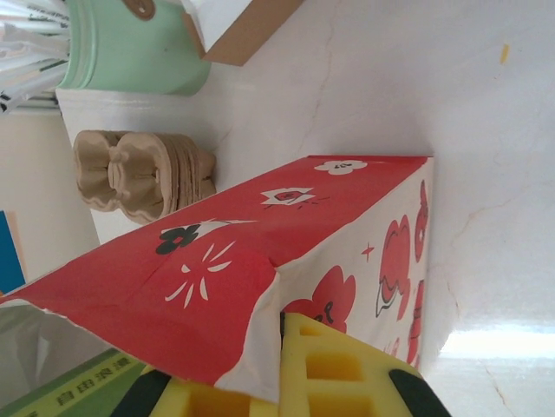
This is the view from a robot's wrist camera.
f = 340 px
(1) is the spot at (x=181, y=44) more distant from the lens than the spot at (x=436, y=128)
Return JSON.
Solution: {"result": true}
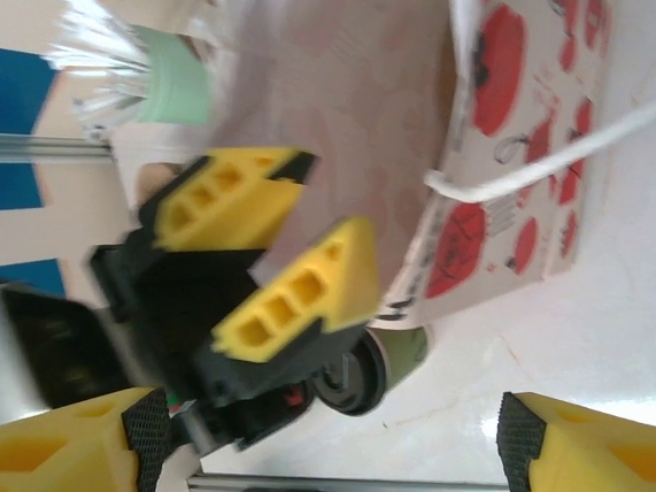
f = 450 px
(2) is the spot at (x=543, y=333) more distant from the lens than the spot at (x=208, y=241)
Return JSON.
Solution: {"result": true}
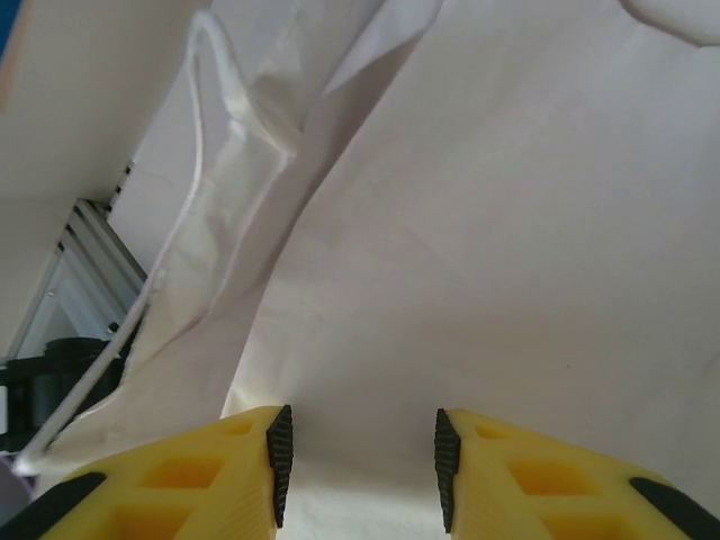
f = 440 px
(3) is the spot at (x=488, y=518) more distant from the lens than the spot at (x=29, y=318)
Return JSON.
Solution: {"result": false}
